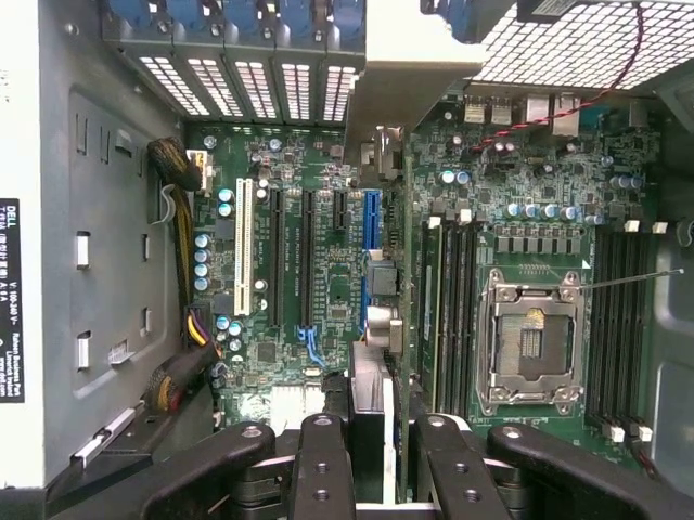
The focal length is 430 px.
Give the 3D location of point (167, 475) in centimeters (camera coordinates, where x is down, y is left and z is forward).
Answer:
(4.3, 3.6, 8.6)

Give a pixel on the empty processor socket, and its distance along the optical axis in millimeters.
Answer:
(531,336), 295 millimeters

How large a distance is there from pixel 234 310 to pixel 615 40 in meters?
0.250

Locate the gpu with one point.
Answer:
(382, 325)

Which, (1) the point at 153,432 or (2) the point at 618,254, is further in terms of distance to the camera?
(2) the point at 618,254

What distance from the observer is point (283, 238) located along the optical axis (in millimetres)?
280

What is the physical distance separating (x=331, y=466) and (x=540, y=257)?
0.255m

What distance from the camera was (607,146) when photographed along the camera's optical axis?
0.972ft

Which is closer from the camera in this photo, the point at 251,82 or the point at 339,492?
the point at 339,492

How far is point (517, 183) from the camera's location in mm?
292

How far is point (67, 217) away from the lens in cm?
14.8

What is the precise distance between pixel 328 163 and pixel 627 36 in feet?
0.557

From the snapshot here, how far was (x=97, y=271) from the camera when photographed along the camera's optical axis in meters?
0.170

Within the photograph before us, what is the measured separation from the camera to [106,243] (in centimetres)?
17.8

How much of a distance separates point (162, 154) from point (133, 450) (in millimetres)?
134

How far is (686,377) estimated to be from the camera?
0.280 m

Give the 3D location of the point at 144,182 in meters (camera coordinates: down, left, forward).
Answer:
(-0.042, 0.103, 0.217)

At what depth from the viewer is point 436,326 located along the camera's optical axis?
287 millimetres
